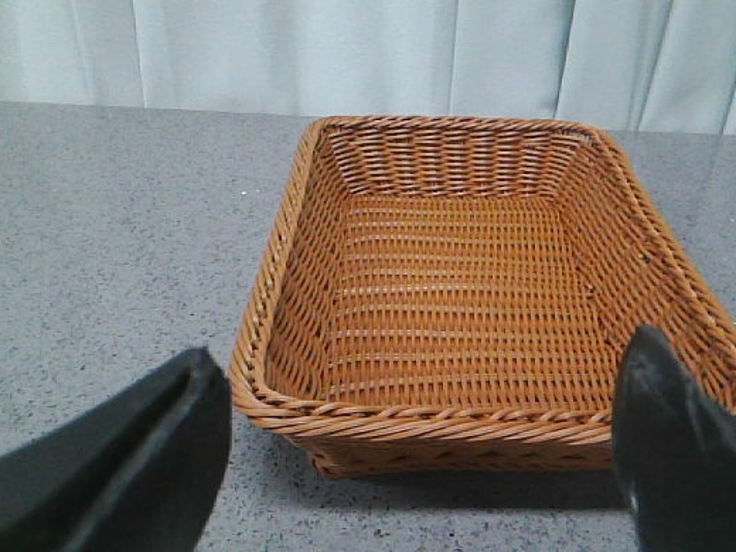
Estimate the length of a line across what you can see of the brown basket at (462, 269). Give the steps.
Physical size ≈ 24.1 cm
Edges: (251, 300), (704, 285)
Size in the image = √((704 − 251)² + (300 − 285)²) = 453 px
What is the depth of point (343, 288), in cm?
45.3
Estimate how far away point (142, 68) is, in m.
0.69
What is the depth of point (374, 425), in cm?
27.9
